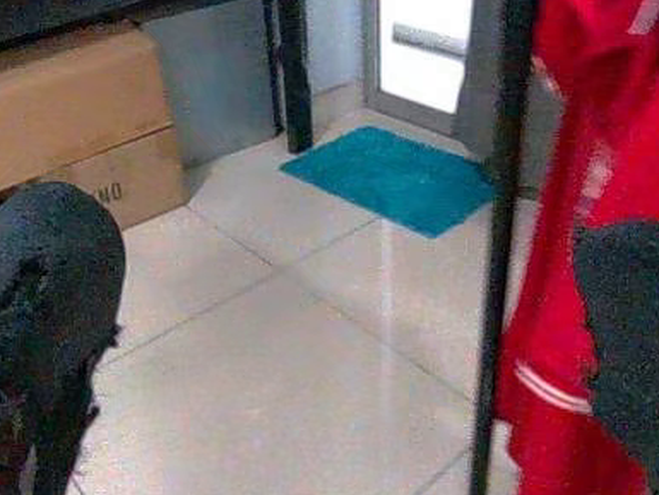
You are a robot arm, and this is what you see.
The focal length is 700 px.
**How far off is the spot at pixel (x=500, y=141) from the spot at pixel (x=28, y=228)?
[A] 1364 mm
[B] 542 mm
[C] 860 mm**
B

**So how far is the spot at pixel (x=72, y=278) from the spot at pixel (x=5, y=252)?**
8 mm

**does the spot at pixel (x=385, y=384) sit closer to the lens than the spot at pixel (x=72, y=278) does
[A] Yes
[B] No**
B

**What's the range from the camera to the spot at pixel (x=548, y=228)?
[A] 216 mm
[B] 336 mm
[C] 523 mm
[D] 139 mm**
C

**I need to know: is the spot at pixel (x=5, y=252) over 130 mm from the camera?
[A] Yes
[B] No**
B

**Which of the spot at pixel (x=28, y=228) or the spot at pixel (x=372, y=304) is the shorter distance from the camera?
[A] the spot at pixel (x=372, y=304)
[B] the spot at pixel (x=28, y=228)**
B

**Could you tell me how far apart the spot at pixel (x=548, y=228) and the spot at pixel (x=372, y=304) really are?
[A] 391 mm
[B] 742 mm
[C] 1409 mm**
B

